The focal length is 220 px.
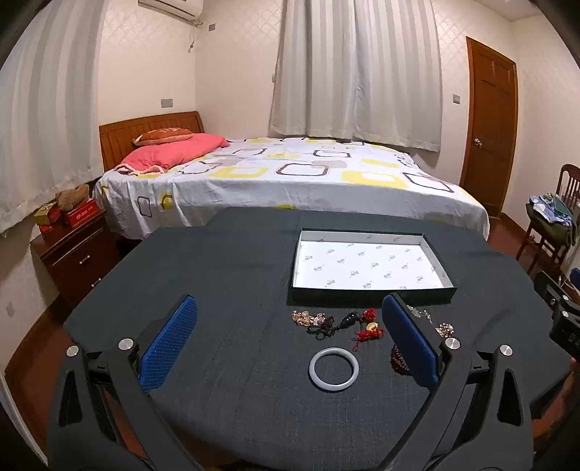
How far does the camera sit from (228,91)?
1881 millimetres

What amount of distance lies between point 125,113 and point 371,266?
6.174 feet

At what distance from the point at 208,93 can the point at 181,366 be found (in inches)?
96.95

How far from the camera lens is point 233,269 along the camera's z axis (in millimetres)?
461

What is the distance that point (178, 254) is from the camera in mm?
506

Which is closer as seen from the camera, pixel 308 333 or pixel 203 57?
pixel 308 333

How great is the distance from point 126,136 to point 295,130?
58.51 inches

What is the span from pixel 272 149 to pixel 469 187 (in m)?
2.13

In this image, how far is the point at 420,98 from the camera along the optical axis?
1.51 m

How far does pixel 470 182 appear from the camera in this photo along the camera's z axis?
1811 millimetres

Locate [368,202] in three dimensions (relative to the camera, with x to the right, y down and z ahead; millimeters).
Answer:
(269, -109, 740)

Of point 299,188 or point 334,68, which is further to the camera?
point 334,68

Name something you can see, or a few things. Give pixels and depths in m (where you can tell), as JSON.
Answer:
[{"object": "open tray", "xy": [371, 293], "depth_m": 0.355}, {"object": "dark tablecloth", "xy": [224, 275], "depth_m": 0.444}, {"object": "black cord pendant", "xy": [337, 324]}, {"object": "red knotted charm", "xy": [368, 326], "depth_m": 0.323}, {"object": "pinkish chain", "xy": [306, 318]}]

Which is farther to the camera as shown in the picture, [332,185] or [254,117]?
[254,117]

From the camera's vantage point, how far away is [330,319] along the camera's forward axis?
34.1 centimetres

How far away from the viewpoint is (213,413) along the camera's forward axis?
20.1cm

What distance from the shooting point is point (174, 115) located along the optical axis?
1676 millimetres

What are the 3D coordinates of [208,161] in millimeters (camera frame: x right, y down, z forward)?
(-469, -414, 1176)
